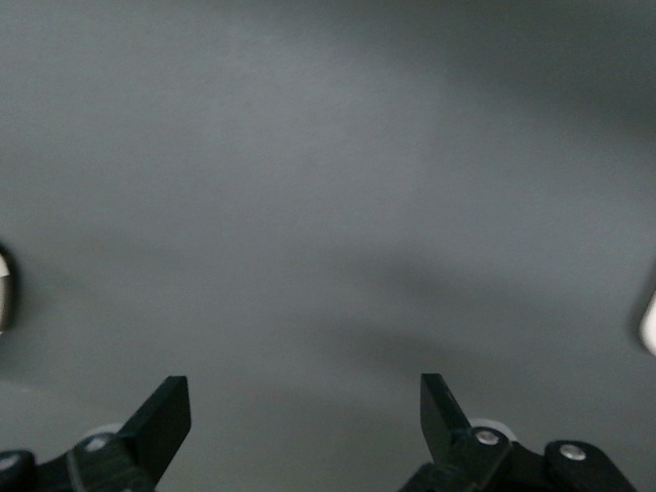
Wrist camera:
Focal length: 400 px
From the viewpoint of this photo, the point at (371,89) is 38cm away.
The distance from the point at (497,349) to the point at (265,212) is 29cm.
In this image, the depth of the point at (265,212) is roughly 42cm.
